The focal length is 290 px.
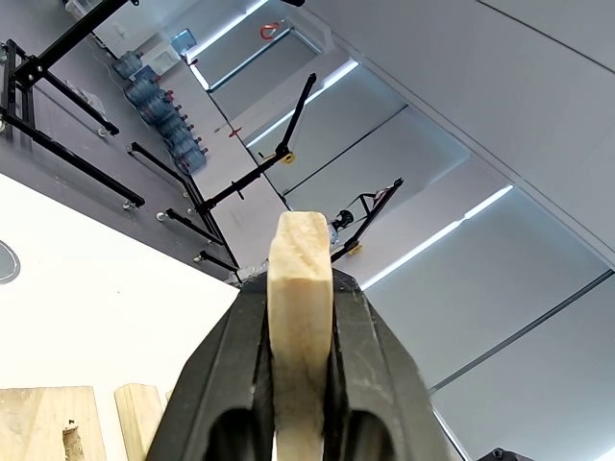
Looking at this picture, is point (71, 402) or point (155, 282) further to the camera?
point (155, 282)

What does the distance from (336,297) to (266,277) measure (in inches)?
0.90

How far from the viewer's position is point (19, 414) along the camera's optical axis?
190 millimetres

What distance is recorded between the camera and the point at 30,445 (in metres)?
0.184

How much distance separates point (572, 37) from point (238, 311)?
8.113 feet

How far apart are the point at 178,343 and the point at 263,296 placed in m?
0.420

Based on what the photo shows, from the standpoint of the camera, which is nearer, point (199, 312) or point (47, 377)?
point (47, 377)

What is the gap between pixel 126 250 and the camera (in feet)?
1.516

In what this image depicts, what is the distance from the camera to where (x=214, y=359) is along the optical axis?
0.198 feet

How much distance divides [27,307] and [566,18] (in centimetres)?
253.2

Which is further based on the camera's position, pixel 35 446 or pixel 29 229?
pixel 29 229

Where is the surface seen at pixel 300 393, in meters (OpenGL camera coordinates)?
(-0.002, -0.033, -0.068)

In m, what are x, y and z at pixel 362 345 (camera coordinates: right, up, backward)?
(0.012, -0.020, -0.061)

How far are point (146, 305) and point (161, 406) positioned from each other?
0.539 feet

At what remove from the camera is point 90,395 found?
24.5 centimetres

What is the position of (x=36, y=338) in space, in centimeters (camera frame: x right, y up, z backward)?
(-24.3, -7.8, -26.0)

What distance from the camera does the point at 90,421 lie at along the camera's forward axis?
0.232 meters

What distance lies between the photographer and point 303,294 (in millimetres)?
62

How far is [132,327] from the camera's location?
371 millimetres

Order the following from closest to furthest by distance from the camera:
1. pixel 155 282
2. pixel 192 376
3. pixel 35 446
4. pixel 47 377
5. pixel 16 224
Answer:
pixel 192 376
pixel 35 446
pixel 47 377
pixel 16 224
pixel 155 282

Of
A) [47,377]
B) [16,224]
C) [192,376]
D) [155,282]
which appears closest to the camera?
[192,376]

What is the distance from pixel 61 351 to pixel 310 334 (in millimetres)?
323

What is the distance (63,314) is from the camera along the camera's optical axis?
11.83 inches
